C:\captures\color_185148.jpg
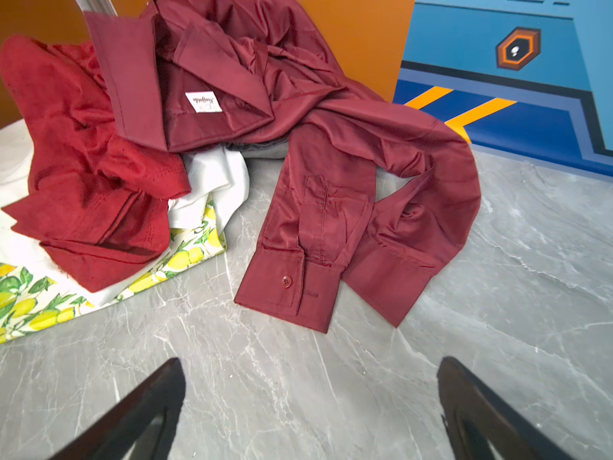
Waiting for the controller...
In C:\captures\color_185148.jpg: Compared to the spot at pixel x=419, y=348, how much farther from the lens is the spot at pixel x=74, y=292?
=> about 4.4 cm
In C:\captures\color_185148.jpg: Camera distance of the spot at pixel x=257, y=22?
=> about 37.6 cm
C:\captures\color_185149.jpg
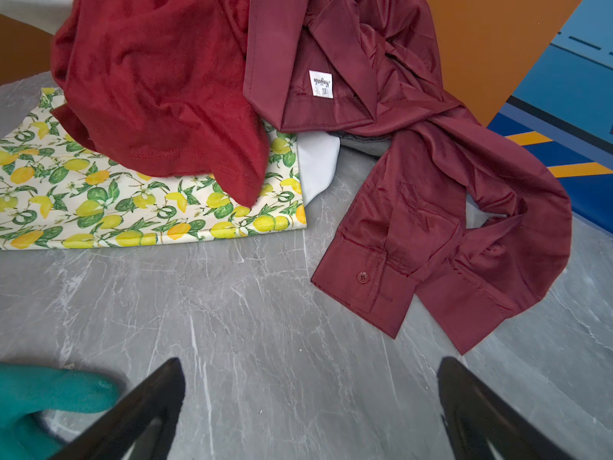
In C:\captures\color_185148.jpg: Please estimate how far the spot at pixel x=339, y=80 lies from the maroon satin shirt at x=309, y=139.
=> about 12.6 cm
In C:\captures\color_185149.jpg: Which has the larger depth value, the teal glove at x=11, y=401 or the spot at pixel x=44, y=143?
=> the spot at pixel x=44, y=143
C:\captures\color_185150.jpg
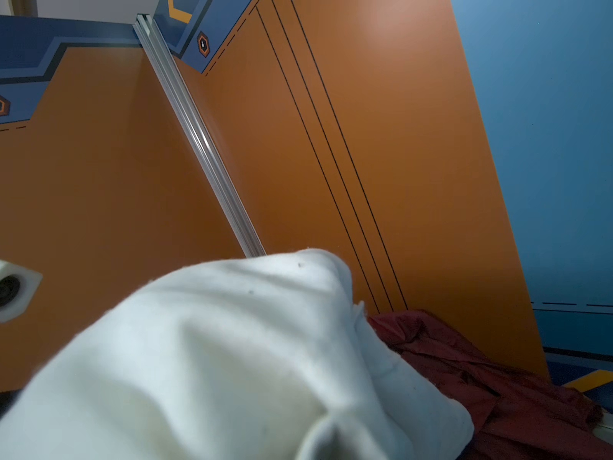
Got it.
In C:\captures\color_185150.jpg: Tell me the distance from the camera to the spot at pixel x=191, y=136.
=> about 69.7 cm
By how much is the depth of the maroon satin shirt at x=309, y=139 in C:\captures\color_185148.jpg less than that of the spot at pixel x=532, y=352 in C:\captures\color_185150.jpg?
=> 10.3 cm
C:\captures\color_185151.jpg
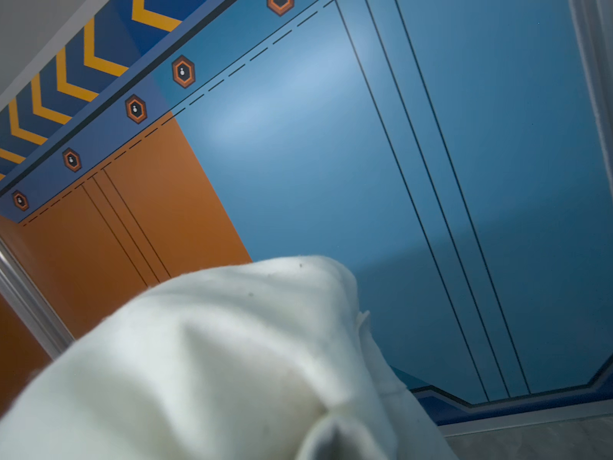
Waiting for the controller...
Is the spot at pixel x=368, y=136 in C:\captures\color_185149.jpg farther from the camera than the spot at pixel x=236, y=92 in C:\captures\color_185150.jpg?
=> no
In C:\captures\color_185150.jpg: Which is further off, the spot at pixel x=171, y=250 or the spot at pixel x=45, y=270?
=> the spot at pixel x=171, y=250
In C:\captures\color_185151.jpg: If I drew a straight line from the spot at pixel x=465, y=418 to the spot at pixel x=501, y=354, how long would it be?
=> about 16.1 cm
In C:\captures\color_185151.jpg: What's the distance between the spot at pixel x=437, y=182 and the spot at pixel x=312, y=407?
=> about 41.2 cm
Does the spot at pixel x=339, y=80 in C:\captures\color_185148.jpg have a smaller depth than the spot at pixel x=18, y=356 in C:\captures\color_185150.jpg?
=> yes
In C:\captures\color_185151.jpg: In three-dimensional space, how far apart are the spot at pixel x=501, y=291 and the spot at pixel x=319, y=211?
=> about 34.1 cm
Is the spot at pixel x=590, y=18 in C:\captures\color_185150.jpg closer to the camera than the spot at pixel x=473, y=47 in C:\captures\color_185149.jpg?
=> yes
